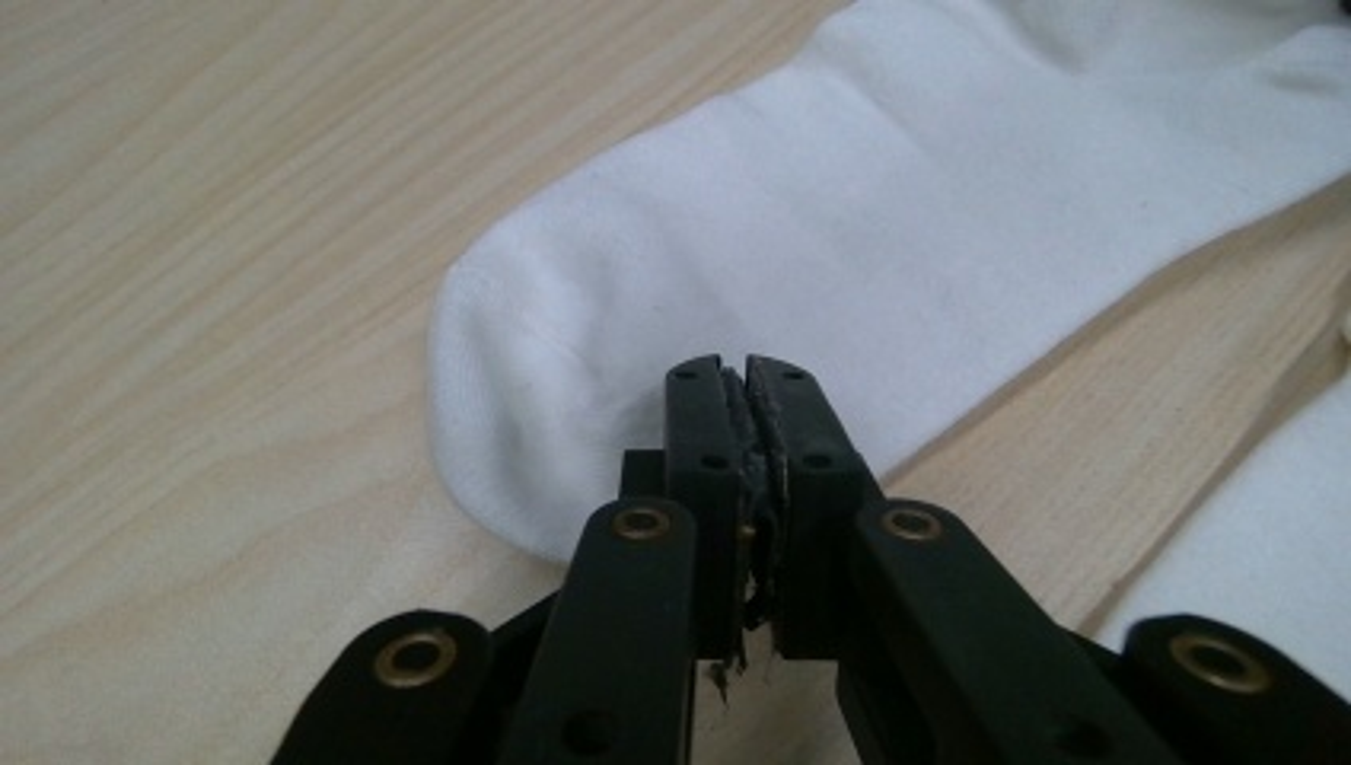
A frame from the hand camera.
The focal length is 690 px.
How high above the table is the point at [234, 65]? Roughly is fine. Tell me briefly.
It's 0 mm up.
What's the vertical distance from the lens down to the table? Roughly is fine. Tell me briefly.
The camera is at 111 mm.
